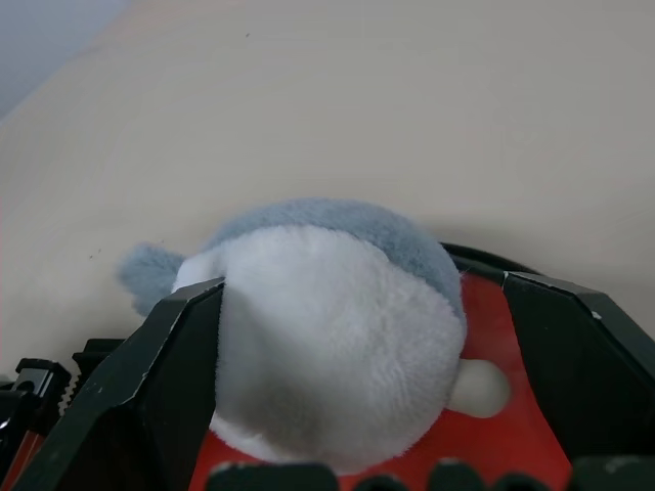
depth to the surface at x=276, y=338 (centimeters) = 8.7
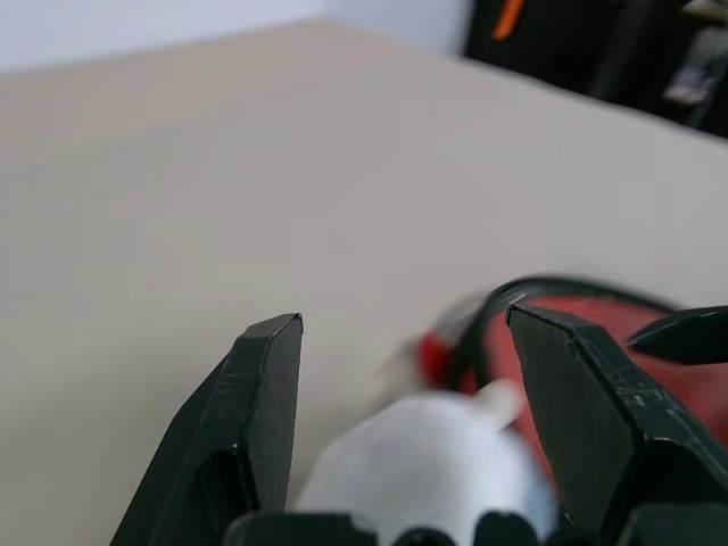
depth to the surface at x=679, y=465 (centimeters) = 6.0
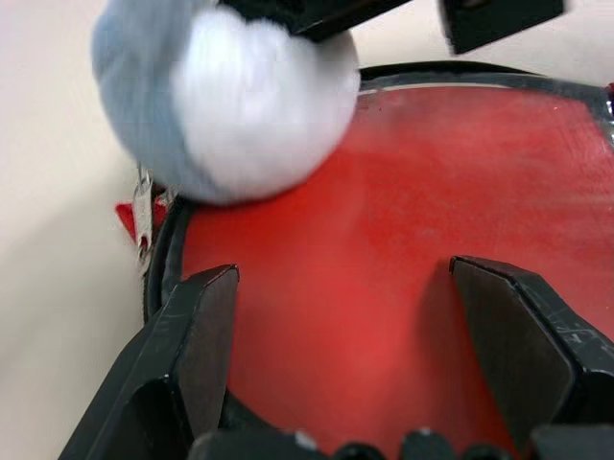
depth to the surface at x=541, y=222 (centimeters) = 11.8
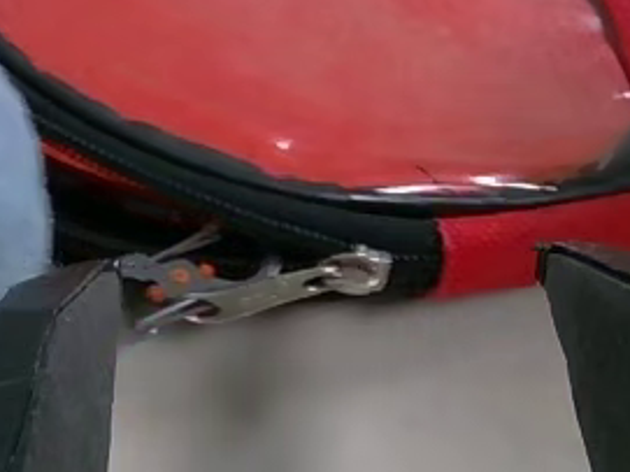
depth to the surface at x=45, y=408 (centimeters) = 7.0
